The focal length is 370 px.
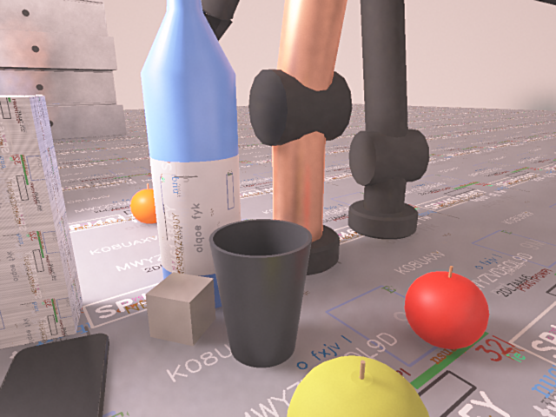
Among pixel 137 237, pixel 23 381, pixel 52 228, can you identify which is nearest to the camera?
pixel 23 381

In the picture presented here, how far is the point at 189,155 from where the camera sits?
0.34 meters

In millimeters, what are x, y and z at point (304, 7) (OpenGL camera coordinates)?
(26, 199, -368)

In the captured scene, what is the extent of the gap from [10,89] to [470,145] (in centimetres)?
199.1

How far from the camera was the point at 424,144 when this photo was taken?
551mm

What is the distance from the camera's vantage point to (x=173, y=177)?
1.129 feet

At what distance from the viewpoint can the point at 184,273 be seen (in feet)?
1.23

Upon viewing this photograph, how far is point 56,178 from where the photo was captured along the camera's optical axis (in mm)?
342

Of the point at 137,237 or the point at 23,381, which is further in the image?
the point at 137,237

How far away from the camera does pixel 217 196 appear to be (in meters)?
0.36

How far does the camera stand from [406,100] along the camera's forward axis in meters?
0.55

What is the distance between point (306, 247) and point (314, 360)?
10.5 centimetres

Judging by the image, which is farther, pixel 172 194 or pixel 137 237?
pixel 137 237

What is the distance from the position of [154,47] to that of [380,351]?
0.33 m

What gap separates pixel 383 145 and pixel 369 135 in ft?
0.08

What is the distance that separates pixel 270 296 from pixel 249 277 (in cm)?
2.3

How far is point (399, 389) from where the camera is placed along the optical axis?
192mm

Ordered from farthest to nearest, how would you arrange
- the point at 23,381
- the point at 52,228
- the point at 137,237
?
1. the point at 137,237
2. the point at 52,228
3. the point at 23,381

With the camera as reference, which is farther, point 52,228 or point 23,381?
point 52,228

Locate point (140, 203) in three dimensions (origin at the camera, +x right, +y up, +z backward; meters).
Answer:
(-0.224, 0.008, -0.605)

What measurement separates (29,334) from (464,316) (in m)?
0.37

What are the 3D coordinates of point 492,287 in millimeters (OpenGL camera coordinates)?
(246, -91, -427)

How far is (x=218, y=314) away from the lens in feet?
1.24
